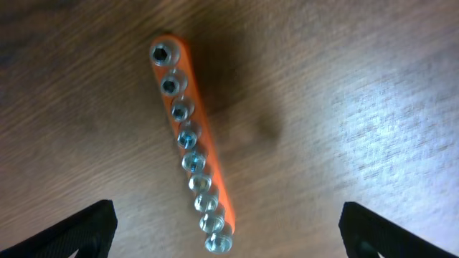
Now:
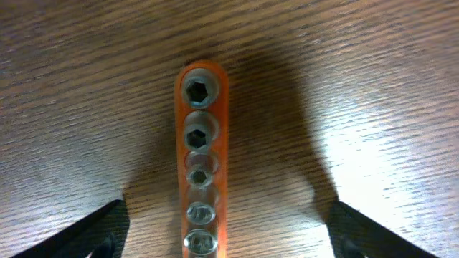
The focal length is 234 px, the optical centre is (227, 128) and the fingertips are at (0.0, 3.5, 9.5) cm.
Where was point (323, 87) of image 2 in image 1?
[257, 33]
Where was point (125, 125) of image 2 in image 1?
[129, 94]
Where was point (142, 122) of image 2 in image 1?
[139, 89]
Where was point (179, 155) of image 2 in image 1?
[166, 105]
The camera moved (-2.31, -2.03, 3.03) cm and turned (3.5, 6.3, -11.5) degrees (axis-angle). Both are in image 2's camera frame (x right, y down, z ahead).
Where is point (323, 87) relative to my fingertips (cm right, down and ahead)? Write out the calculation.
Same point in image 1: (257, 33)
Lens distortion: small
Corrected for the turn = (257, 33) rotated by (-3.5, -6.3, 11.5) degrees = (247, 55)
Parallax in x = 247 - 323 = -76 px
Pixels from centre = 247 - 227 = 20 px
Depth = (focal length · move right - pixels from centre · move ahead) / parallax = (234 · (-2.31) - 20 · 3.03) / (-76) = (-540.54 - 60.6) / (-76) = -601.14 / (-76) = 7.9 cm
Right of the camera = (x - centre x) · depth / focal length = (323 - 227) · 7.9 / 234 = 3.2 cm
Down from the camera = (y - centre y) · depth / focal length = (87 - 128) · 7.9 / 234 = -1.4 cm
From the fingertips = (right, down, depth) - fingertips = (3.2, -1.4, 7.9) - (0.0, 3.5, 9.5) = (3.2, -4.9, -1.6) cm
Between the fingers? no
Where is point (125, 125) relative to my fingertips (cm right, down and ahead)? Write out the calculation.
Same point in image 1: (129, 94)
Lens distortion: small
Corrected for the turn = (129, 94) rotated by (-3.5, -6.3, 11.5) degrees = (106, 85)
Parallax in y = 85 - 125 = -40 px
Pixels from centre = 85 - 128 = -43 px
Depth = (focal length · move down - pixels from centre · move ahead) / parallax = (234 · (-2.03) - (-43) · 3.03) / (-40) = (-475.02 - (-130.29)) / (-40) = -344.73 / (-40) = 8.6 cm
Right of the camera = (x - centre x) · depth / focal length = (125 - 227) · 8.6 / 234 = -3.7 cm
Down from the camera = (y - centre y) · depth / focal length = (125 - 128) · 8.6 / 234 = -0.1 cm
From the fingertips = (right, down, depth) - fingertips = (-3.7, -0.1, 8.6) - (0.0, 3.5, 9.5) = (-3.7, -3.6, -0.9) cm
Between the fingers? no
